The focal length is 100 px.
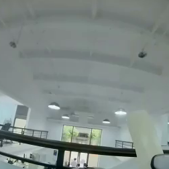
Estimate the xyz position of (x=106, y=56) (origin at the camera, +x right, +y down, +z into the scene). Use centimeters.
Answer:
(75.7, -97.5, 355.4)

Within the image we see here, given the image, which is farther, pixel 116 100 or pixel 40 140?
pixel 116 100

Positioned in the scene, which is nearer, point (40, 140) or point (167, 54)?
point (40, 140)

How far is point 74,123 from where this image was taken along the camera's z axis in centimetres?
691.7

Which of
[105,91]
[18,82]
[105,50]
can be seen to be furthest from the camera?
[105,91]

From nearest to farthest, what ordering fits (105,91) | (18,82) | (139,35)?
(139,35) < (18,82) < (105,91)

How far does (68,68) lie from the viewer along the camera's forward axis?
439.7cm

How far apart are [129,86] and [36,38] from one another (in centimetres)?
420.1

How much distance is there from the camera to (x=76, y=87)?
5.328 metres

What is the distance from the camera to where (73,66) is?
166.87 inches

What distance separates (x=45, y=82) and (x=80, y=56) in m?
2.569

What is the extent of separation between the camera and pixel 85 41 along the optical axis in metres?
3.167

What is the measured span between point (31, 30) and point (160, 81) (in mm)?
5060

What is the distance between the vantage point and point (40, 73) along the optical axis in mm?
4868

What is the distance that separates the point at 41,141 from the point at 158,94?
543.9cm

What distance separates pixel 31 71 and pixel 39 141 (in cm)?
468.4

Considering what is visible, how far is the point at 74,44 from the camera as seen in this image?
10.868 ft

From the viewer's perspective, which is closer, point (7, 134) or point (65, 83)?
point (7, 134)

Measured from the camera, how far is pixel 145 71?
3.625 m

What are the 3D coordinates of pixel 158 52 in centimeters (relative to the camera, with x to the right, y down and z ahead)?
(222.6, -111.7, 283.4)

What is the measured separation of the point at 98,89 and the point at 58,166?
461.6 cm

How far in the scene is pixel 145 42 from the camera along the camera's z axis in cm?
269.6

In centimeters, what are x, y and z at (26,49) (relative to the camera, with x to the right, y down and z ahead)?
(-212.1, -137.8, 362.5)
